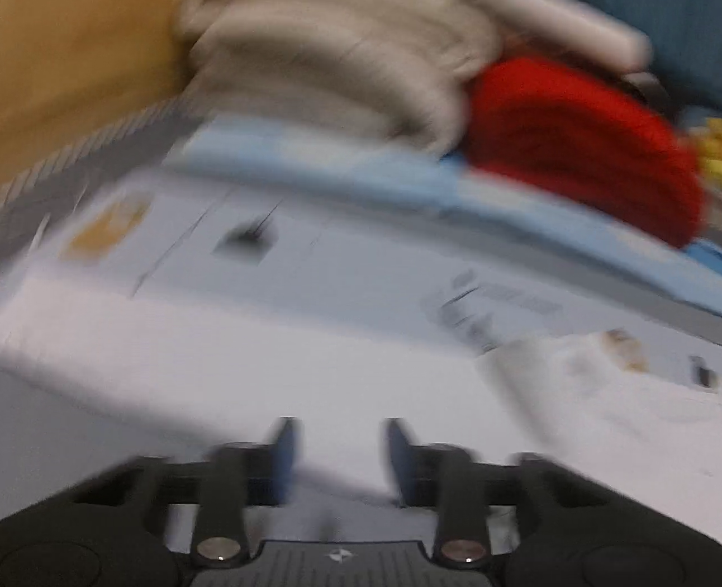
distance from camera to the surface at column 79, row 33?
About 447 millimetres.

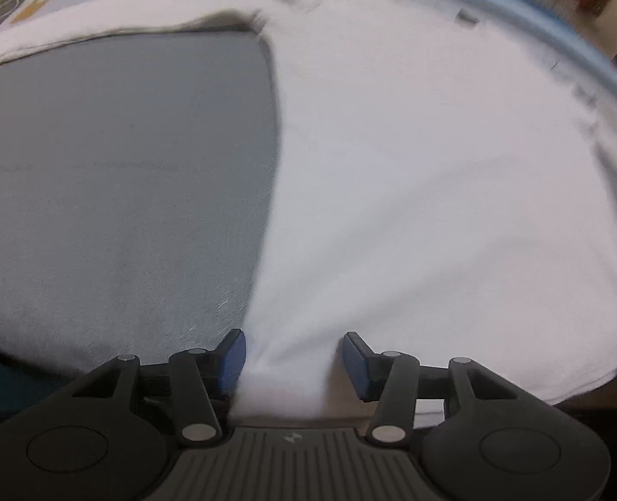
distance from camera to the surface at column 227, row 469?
About 48 millimetres.

